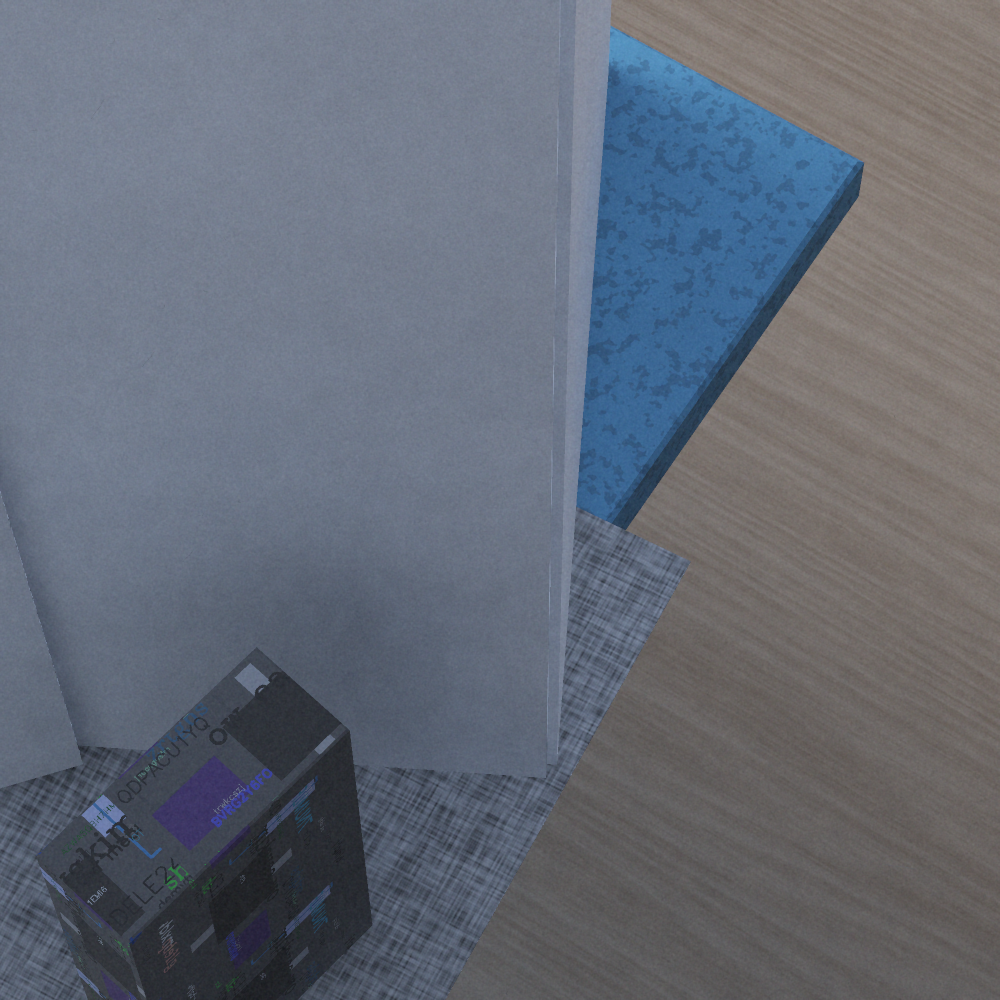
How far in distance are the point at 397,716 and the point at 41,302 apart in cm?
29.4

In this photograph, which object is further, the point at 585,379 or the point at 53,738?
the point at 585,379

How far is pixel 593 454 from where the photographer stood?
1.304 metres

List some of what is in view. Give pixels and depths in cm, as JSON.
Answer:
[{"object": "box", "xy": [219, 853], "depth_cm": 104.5}]

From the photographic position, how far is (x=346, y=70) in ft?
2.758

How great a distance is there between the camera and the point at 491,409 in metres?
0.994

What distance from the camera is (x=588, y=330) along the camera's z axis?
4.290ft

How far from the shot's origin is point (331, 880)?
1.151 m

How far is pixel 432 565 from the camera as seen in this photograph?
109.3 cm

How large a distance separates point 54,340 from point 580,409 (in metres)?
0.310

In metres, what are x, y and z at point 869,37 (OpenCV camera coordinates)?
(0.219, -0.275, 2.110)

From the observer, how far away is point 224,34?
83.1 cm

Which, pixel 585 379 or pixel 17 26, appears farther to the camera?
pixel 585 379

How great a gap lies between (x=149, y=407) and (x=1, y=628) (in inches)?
5.96

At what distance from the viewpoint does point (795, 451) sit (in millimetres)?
1992

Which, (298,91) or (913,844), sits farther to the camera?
(913,844)

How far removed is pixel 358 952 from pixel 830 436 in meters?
0.832

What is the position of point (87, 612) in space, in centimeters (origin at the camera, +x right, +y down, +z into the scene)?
(-13.3, 3.6, 114.7)
